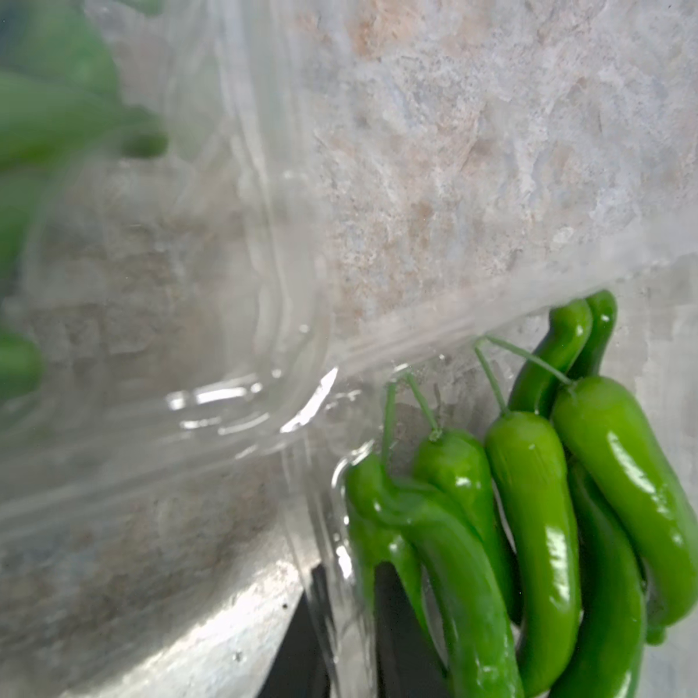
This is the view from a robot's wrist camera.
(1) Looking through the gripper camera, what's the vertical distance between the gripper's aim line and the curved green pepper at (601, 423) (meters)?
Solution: It's 0.022m up.
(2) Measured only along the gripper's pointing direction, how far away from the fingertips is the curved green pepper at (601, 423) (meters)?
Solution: The curved green pepper at (601, 423): 0.029m.
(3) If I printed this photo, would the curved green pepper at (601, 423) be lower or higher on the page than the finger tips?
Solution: The curved green pepper at (601, 423) is higher in the photo.
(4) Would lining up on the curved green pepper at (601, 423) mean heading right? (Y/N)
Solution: Y.
